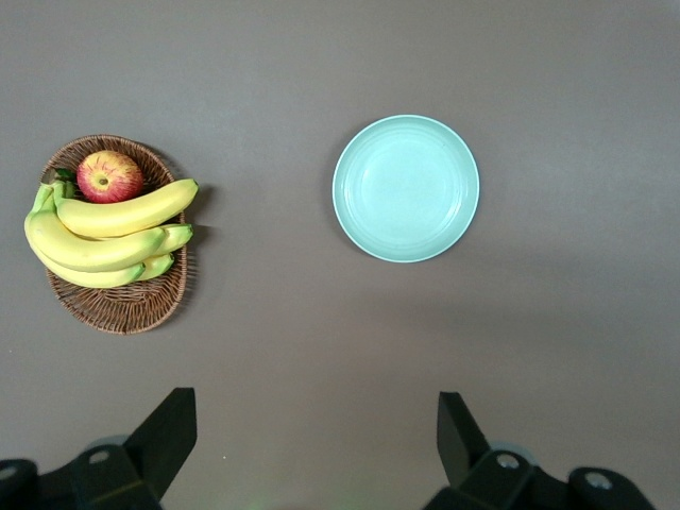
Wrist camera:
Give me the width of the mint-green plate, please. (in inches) 7.8 inches
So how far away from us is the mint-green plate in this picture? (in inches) 22.7 inches
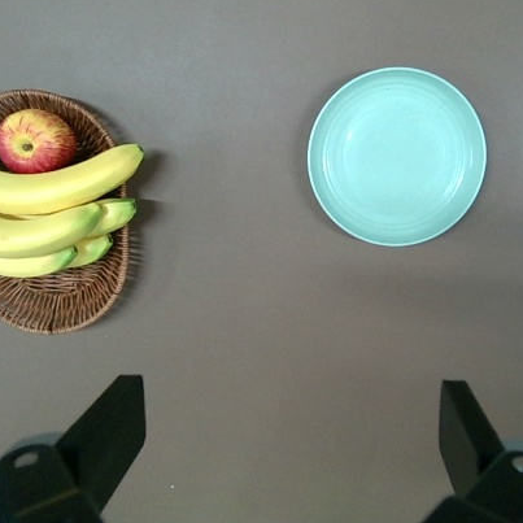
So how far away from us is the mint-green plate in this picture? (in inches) 22.8 inches
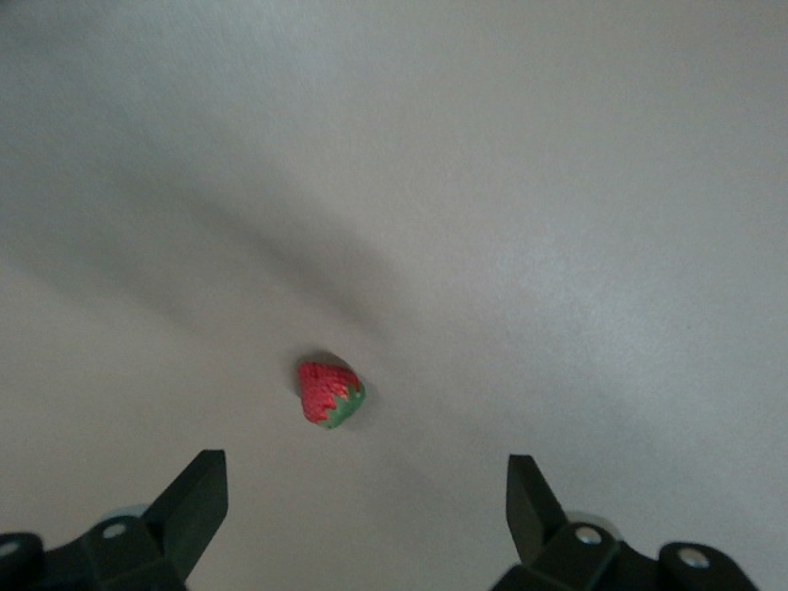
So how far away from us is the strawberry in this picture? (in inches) 9.2 inches
